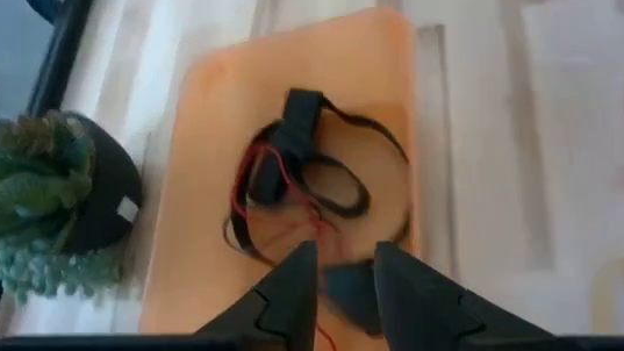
> What's the distance from my viewpoint to the bin @ (205, 212), in metres? Answer in a sentence.
The bin @ (205, 212) appears at a camera distance of 0.214m.
> Can you tell me whether the spot at (236, 163) or the spot at (497, 317) is closer to the camera? Answer in a sentence.
Between the spot at (236, 163) and the spot at (497, 317), the lens is nearest to the spot at (497, 317).
> What's the depth of the spot at (499, 202) in this frame, in metres? Answer in a sentence.
From the look of it, the spot at (499, 202) is 0.191m from the camera.
> Could you figure out which of the spot at (252, 305) and the spot at (420, 21) is farther away? Answer in a sentence.
As for the spot at (252, 305) and the spot at (420, 21), the farther away is the spot at (420, 21).
